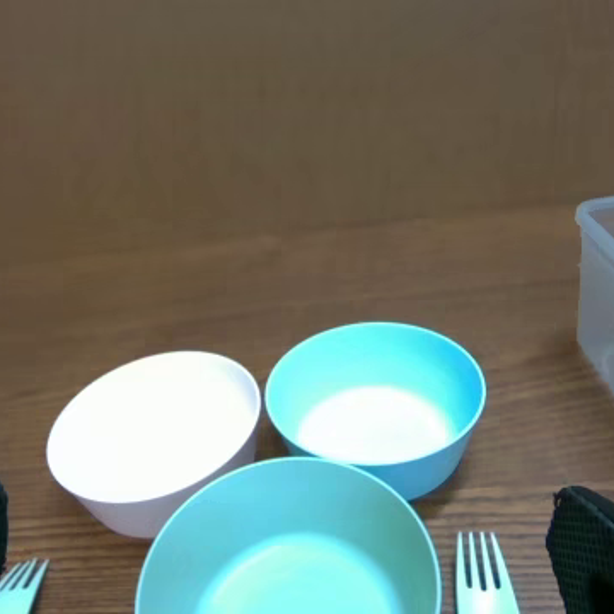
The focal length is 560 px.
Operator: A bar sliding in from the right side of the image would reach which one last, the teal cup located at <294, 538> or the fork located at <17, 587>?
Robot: the fork
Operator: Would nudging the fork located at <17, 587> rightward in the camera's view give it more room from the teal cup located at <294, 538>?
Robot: no
